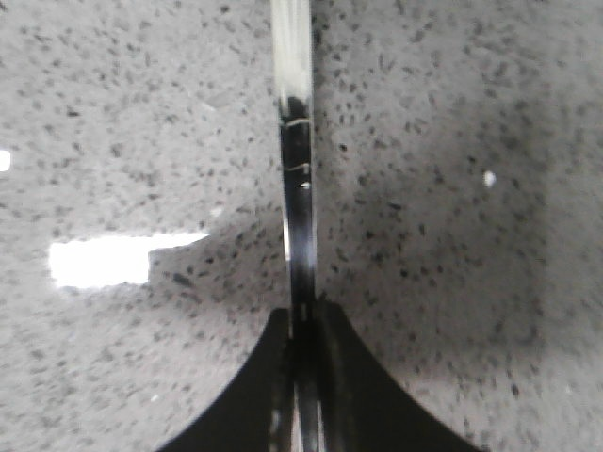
The distance from the camera to the point at x=479, y=69 is 11.5 cm.
The z-distance from the camera to the point at x=471, y=243 is 12.5 cm.
Of the point at x=503, y=37 and the point at x=199, y=371, the camera is closer to the point at x=503, y=37.
Seen from the camera, the point at x=176, y=44 lies at a depth of 11.6 cm.
The point at x=204, y=55 is at a depth of 11.6 cm.
Relative to the camera, the point at x=188, y=42 sits at a depth of 11.6 cm.
The distance of the point at x=471, y=243 from the point at x=503, y=37 is about 5.2 cm.
